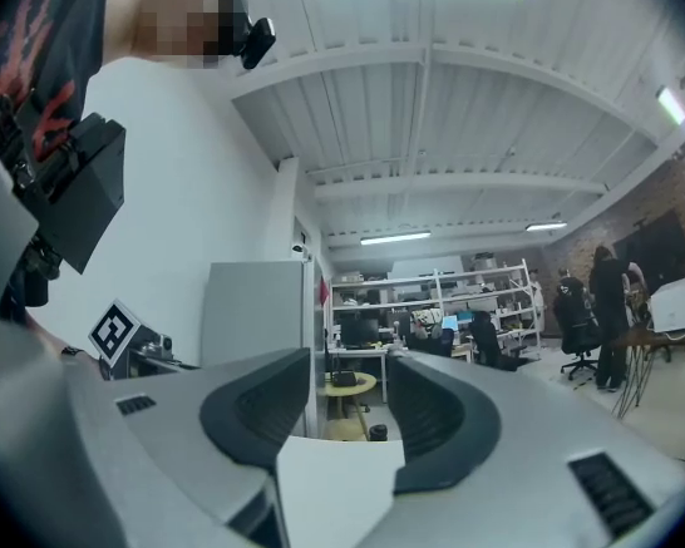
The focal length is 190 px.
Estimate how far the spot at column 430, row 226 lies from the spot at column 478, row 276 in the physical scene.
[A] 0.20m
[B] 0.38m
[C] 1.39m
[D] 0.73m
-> [C]
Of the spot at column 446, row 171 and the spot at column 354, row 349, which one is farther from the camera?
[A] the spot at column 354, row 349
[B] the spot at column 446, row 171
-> [A]
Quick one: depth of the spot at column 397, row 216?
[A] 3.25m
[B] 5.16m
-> [A]
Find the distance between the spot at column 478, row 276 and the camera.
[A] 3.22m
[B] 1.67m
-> [A]
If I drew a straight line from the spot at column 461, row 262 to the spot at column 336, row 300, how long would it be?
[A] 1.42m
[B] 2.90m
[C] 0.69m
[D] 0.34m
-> [B]
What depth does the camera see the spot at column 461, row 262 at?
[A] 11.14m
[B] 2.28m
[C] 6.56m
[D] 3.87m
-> [D]
